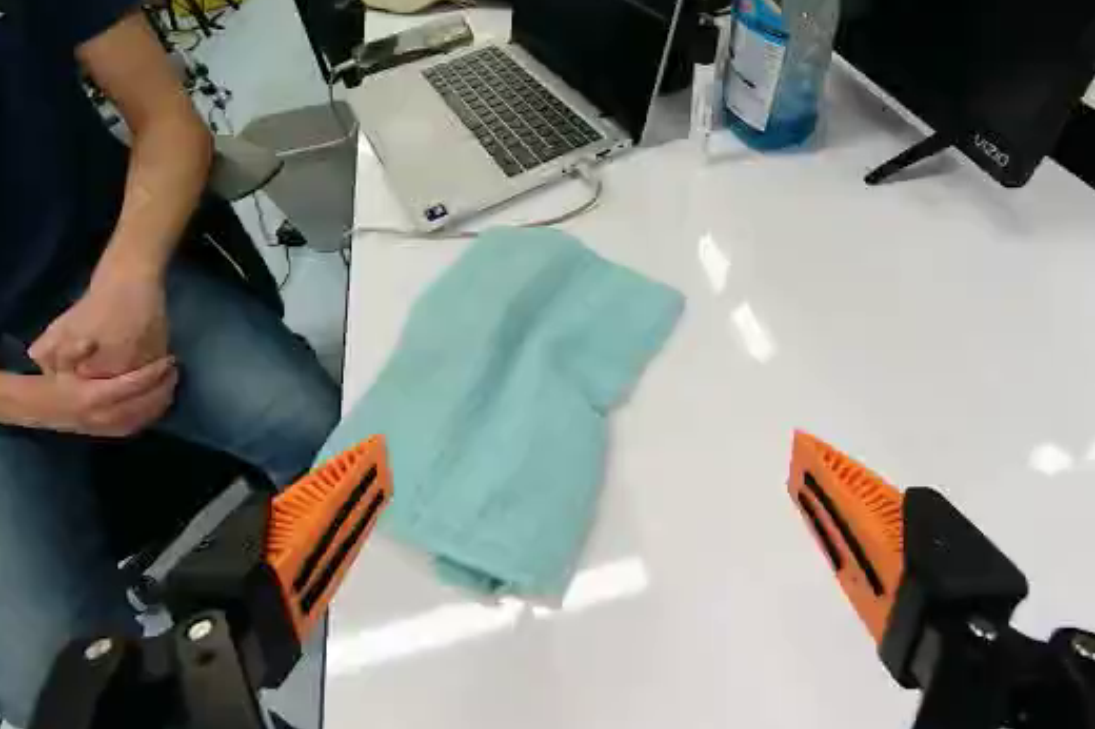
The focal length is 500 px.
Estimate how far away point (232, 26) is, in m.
3.17
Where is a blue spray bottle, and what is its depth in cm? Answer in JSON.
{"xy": [784, 55], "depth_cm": 39.9}
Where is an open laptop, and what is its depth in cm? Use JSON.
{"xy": [500, 104], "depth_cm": 54.9}
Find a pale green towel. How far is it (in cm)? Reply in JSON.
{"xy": [521, 386], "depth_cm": 32.2}
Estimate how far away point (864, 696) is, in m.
0.21
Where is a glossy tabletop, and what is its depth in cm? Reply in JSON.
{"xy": [771, 654], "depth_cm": 22.8}
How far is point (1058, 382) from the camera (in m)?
0.30
